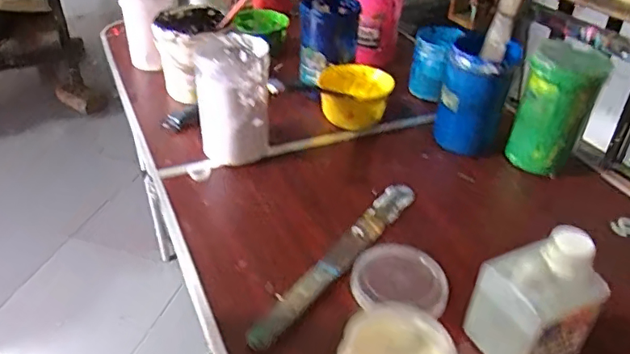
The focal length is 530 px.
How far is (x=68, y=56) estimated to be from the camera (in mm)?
2100

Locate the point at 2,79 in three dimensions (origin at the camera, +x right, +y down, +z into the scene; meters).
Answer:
(-1.271, -0.396, 2.164)

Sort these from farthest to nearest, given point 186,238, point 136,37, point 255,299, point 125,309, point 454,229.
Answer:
point 125,309, point 136,37, point 454,229, point 186,238, point 255,299

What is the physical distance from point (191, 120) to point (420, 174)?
1.129 ft

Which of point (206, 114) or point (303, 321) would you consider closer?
point (303, 321)

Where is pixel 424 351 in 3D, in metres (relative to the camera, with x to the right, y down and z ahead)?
(0.080, 0.128, 0.391)

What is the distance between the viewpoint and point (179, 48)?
78.5 cm

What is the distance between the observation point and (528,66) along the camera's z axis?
664 mm

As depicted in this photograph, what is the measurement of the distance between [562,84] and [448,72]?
151 millimetres

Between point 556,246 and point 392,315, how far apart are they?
6.22 inches

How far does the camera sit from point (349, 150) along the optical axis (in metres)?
0.768

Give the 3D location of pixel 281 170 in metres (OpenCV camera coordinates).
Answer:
(-0.046, -0.008, 0.725)

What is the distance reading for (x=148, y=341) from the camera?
1.275m

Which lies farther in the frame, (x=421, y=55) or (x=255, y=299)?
(x=421, y=55)

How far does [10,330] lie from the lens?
134.3cm

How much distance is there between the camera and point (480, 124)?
0.762 m

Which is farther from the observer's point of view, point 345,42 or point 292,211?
point 345,42

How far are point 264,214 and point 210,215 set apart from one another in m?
0.066

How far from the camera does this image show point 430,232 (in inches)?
26.33

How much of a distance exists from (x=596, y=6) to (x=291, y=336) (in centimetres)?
92.7

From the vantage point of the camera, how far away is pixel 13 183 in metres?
1.862

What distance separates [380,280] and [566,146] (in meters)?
0.328

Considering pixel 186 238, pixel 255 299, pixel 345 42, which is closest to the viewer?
pixel 255 299
